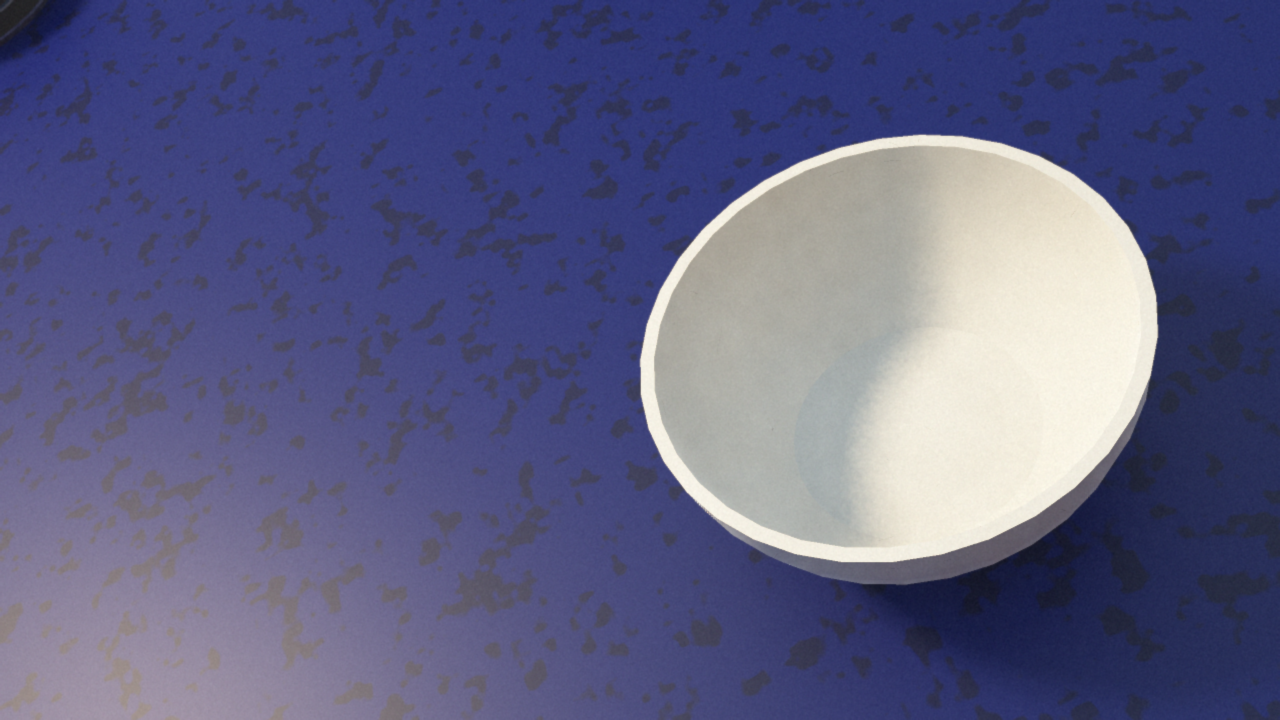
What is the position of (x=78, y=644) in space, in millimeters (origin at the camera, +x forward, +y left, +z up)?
(370, 145, -73)

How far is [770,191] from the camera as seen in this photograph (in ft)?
1.06

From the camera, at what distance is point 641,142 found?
16.08 inches

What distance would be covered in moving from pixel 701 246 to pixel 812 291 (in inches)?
1.33

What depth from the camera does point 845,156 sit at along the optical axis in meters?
0.32

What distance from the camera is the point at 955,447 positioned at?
0.32 meters

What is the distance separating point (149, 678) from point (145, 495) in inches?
2.22

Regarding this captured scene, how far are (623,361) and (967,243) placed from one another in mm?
92

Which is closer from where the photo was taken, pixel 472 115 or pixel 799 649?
pixel 799 649

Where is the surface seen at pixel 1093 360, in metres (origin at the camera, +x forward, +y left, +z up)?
(0.304, -0.096, 0.000)

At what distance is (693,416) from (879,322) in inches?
2.17

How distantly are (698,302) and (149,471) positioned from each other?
0.17 meters

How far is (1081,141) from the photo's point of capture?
360 mm

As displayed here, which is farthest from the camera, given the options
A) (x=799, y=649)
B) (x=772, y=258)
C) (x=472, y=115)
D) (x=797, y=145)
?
(x=472, y=115)

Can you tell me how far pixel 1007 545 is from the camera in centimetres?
26.6

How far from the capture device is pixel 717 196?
0.39 meters

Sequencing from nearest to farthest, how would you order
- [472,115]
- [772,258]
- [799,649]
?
1. [799,649]
2. [772,258]
3. [472,115]

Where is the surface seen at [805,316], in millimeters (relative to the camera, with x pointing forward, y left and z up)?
(339, -39, 10)

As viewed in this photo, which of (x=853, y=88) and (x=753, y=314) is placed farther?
(x=853, y=88)

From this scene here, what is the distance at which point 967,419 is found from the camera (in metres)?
0.32

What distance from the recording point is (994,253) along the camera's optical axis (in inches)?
12.80

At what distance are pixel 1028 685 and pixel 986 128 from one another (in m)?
0.15
